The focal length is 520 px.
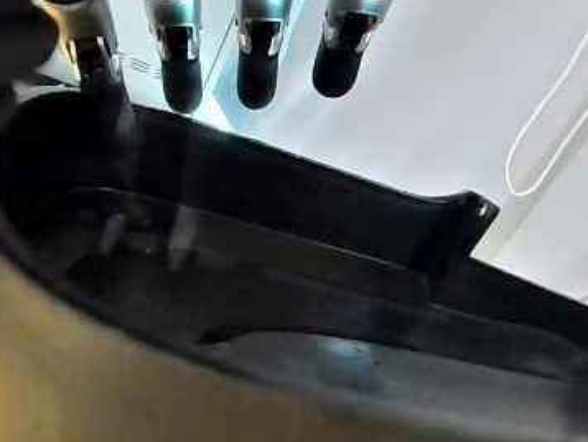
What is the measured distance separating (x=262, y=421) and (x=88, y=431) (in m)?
0.024

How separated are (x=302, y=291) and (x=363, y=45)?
0.088 m

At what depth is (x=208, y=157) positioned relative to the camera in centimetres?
18.2

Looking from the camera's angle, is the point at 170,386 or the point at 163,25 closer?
the point at 170,386

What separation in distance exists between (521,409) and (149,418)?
0.160 m

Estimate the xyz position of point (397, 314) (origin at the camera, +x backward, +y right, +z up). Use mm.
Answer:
(-208, 39, -35)

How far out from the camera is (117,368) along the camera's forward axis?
0.216 feet

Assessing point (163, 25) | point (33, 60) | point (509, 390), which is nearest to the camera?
point (33, 60)

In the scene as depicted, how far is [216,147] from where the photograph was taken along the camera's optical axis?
0.595 ft

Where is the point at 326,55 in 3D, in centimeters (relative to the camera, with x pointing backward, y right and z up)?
(-15.6, 1.0, 5.0)

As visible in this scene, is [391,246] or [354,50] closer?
[354,50]

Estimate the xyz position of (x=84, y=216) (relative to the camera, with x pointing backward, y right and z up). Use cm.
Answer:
(-16.4, -6.9, 0.1)

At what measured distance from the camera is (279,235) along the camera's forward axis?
20.3 centimetres

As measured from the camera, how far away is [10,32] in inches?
2.28

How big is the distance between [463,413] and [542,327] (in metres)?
0.078

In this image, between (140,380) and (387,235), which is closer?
(140,380)

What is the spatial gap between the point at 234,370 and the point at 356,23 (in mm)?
110

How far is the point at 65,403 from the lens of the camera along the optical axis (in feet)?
0.223

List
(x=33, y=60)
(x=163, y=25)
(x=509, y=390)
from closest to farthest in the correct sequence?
1. (x=33, y=60)
2. (x=163, y=25)
3. (x=509, y=390)

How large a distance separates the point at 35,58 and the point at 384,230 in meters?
0.170

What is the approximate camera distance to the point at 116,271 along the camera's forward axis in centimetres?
16.2

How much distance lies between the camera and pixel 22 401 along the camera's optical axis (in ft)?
0.230

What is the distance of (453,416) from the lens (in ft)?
0.212
